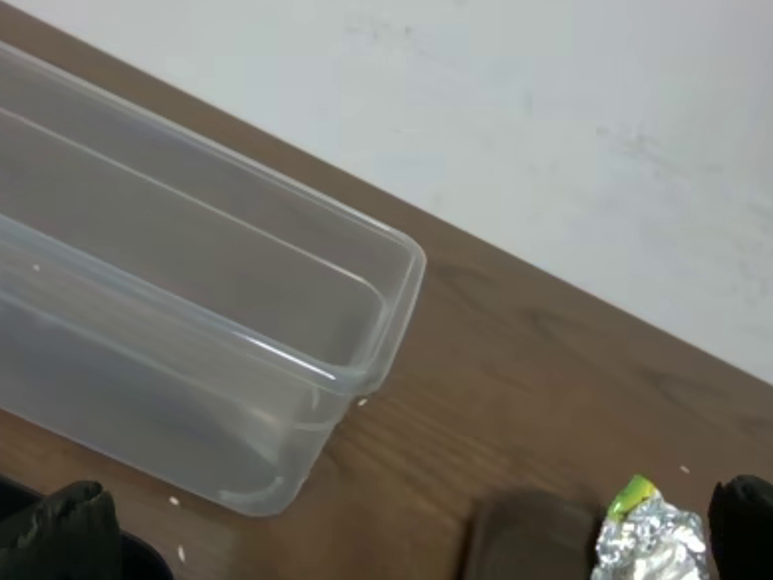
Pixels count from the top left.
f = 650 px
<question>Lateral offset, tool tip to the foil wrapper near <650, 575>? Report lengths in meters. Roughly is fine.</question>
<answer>0.11 right</answer>
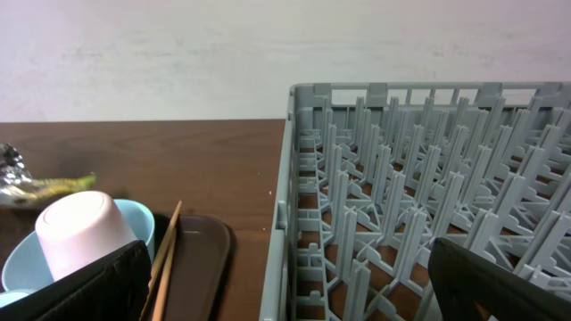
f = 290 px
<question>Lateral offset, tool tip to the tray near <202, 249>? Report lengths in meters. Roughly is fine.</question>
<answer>0.09 left</answer>
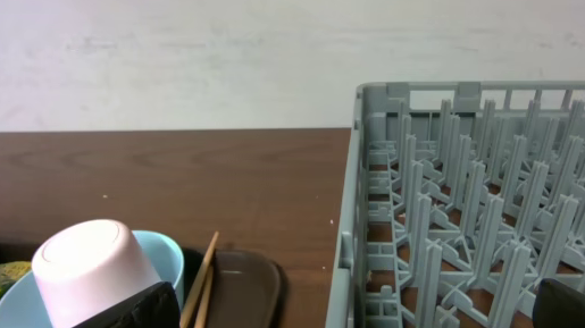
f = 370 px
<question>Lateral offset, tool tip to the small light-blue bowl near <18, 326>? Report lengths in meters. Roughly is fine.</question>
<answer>0.23 left</answer>
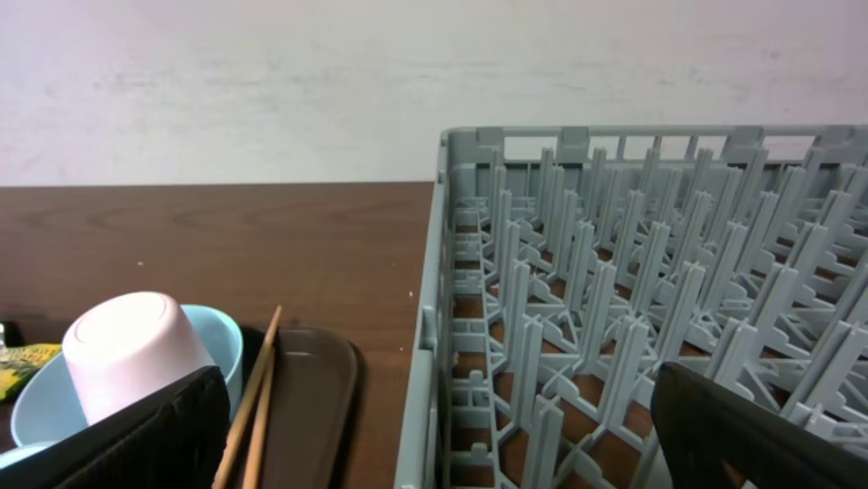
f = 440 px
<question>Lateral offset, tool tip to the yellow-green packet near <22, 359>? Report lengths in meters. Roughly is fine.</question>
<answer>0.30 left</answer>
